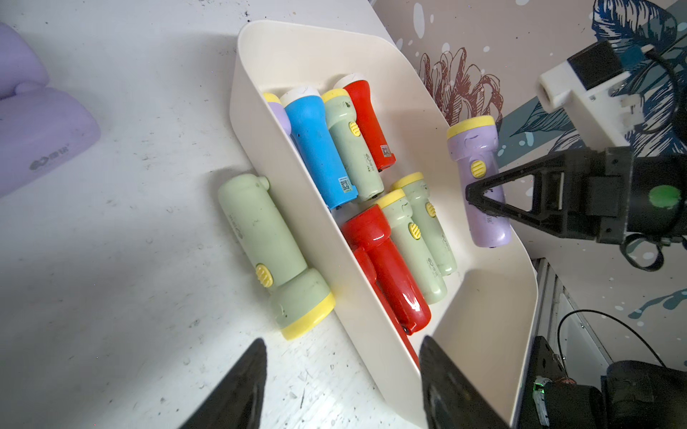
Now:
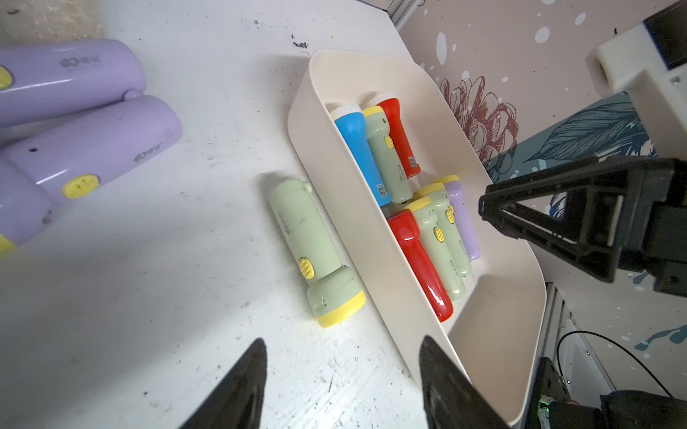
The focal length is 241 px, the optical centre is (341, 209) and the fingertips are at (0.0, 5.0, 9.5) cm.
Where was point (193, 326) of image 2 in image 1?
[128, 359]
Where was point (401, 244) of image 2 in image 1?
[367, 246]
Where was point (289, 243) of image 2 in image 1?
[244, 248]
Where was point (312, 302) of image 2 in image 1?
[274, 313]
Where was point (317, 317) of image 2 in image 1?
[281, 328]
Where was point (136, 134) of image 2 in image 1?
[31, 136]
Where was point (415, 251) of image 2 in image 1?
[387, 251]
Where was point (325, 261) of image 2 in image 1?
[284, 266]
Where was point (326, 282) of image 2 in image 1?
[286, 289]
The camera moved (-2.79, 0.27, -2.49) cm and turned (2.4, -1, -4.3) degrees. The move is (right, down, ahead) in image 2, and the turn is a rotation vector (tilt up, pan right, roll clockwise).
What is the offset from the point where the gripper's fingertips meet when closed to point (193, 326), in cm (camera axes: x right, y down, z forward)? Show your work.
In image 1: (128, 359)
Lens distortion: small
Corrected for the turn = (128, 359) rotated by (-2.4, 1, 4.3) degrees = (119, 354)
Disparity in x = 119 - 193 = -74 px
Pixels from centre = 119 - 341 = -222 px
Depth = (focal length · move right - pixels from centre · move ahead) / disparity = (241 · (-2.79) - (-222) · (-2.49)) / (-74) = (-672.39 - 552.78) / (-74) = -1225.17 / (-74) = 16.6 cm
Right of the camera ≈ -10.2 cm
Down from the camera ≈ 7.5 cm
From the fingertips = (right, down, depth) - fingertips = (-10.2, 7.5, 16.6) - (0.0, 5.0, 9.5) = (-10.2, 2.5, 7.1) cm
Between the fingers? no
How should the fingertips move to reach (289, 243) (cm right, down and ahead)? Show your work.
In image 1: (244, 248)
Lens distortion: small
Corrected for the turn = (244, 248) rotated by (-2.4, 1, 4.3) degrees = (245, 251)
Disparity in x = 245 - 289 = -44 px
Pixels from centre = 245 - 341 = -96 px
Depth = (focal length · move right - pixels from centre · move ahead) / disparity = (241 · (-2.79) - (-96) · (-2.49)) / (-44) = (-672.39 - 239.04) / (-44) = -911.43 / (-44) = 20.7 cm
Right of the camera ≈ -4.5 cm
Down from the camera ≈ 2.7 cm
From the fingertips = (right, down, depth) - fingertips = (-4.5, 2.7, 20.7) - (0.0, 5.0, 9.5) = (-4.5, -2.3, 11.2) cm
Between the fingers? no
